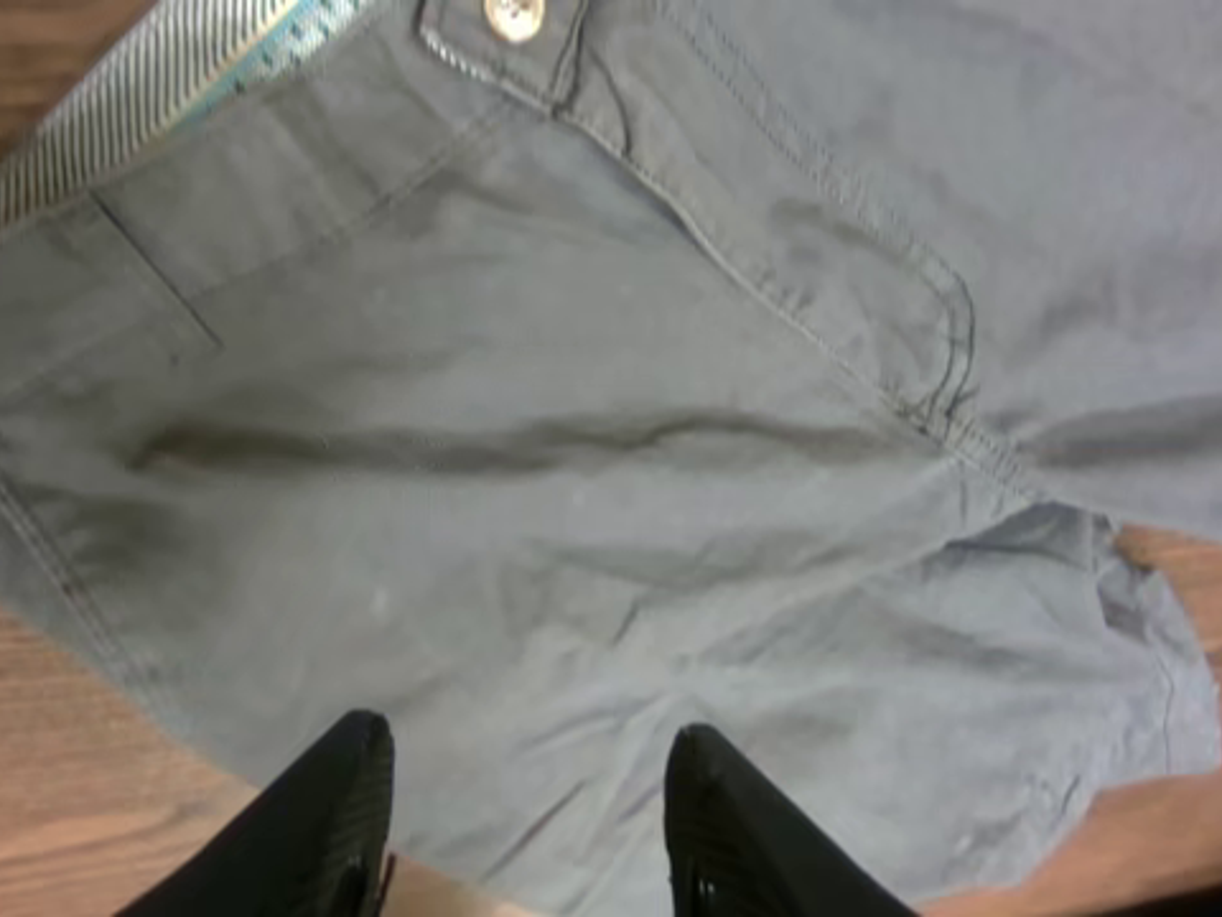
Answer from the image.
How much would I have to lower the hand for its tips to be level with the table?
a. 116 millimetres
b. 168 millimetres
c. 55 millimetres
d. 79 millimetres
b. 168 millimetres
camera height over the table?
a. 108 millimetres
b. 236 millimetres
b. 236 millimetres
